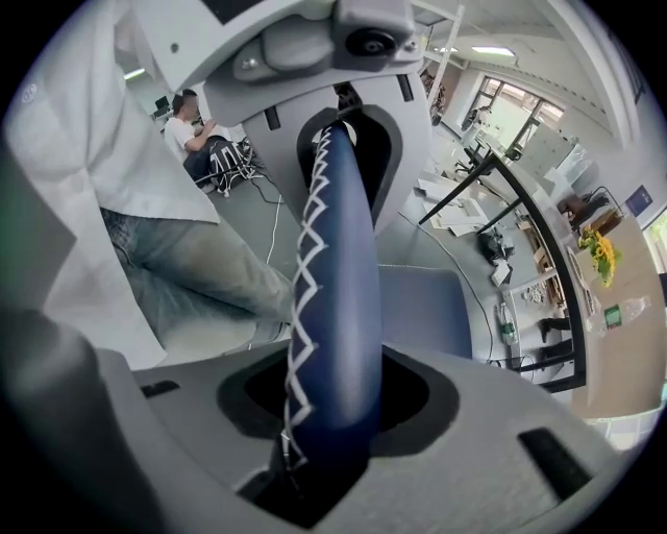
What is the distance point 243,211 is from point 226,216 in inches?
5.44

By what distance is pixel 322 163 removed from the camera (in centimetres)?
7.9

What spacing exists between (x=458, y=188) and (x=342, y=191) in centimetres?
113.6

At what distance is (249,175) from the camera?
123.2cm

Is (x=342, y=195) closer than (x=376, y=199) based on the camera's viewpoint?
Yes

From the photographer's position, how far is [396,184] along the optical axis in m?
0.089

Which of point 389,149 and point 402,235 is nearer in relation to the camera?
point 389,149

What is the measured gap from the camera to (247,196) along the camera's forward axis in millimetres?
1144

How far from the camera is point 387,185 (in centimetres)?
8.9

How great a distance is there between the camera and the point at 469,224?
120.1cm

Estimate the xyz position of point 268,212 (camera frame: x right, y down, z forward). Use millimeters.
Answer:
(-507, -370, 1092)

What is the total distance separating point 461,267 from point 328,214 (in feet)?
4.487

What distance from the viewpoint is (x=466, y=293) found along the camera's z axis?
93.9 centimetres

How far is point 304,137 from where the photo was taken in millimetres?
69

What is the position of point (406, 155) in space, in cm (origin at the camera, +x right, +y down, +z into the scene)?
(4.1, -6.1, 7.6)

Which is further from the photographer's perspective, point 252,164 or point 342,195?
point 252,164

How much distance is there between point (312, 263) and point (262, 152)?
0.216 ft

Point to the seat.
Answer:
(428,308)
